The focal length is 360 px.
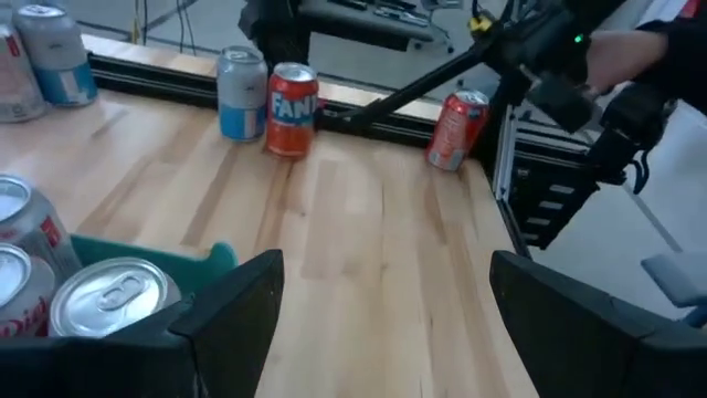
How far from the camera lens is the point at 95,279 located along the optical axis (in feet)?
0.659

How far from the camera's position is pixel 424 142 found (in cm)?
61.3

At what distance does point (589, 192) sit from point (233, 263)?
0.659 metres

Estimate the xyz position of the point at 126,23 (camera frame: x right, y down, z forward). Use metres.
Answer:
(-1.835, -1.428, 2.824)

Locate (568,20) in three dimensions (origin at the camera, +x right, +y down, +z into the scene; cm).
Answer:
(25.6, -22.1, 42.8)

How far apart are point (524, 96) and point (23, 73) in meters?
0.686

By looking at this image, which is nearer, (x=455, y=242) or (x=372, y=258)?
(x=372, y=258)

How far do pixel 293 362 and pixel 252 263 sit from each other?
25.2cm

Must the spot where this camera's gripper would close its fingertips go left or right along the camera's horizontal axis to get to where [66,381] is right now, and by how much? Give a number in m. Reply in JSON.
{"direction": "left", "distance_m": 0.039}

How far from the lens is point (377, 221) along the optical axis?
46.4 cm

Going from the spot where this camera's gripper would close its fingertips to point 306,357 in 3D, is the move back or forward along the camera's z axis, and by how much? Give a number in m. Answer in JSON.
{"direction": "forward", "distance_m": 0.207}

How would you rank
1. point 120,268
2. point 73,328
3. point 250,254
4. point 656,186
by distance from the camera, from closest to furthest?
point 73,328, point 120,268, point 250,254, point 656,186

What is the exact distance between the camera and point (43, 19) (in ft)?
1.432

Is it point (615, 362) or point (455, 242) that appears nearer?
point (615, 362)

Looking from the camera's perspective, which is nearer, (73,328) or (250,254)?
(73,328)

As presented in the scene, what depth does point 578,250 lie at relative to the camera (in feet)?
6.053

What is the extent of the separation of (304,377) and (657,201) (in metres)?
2.900

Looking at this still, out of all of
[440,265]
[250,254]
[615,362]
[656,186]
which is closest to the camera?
[615,362]

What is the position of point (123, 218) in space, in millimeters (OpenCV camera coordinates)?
(-253, 17, 385)

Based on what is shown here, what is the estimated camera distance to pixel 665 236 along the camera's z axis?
6.869ft

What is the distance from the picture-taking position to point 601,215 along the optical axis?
213.4 centimetres

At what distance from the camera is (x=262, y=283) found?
3.38 inches

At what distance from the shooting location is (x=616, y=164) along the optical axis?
639 millimetres

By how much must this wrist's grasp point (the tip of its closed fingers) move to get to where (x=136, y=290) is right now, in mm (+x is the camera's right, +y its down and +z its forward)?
(-134, 30, 91)

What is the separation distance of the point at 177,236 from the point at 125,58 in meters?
0.428

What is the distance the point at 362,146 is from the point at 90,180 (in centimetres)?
37.1

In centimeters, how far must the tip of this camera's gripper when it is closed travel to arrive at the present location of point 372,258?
31.1
